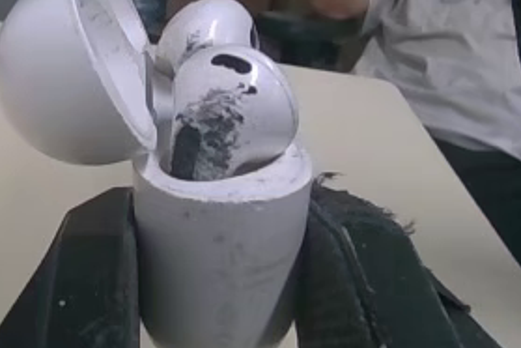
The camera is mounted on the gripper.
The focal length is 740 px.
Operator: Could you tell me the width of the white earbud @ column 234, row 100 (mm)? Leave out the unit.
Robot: 14
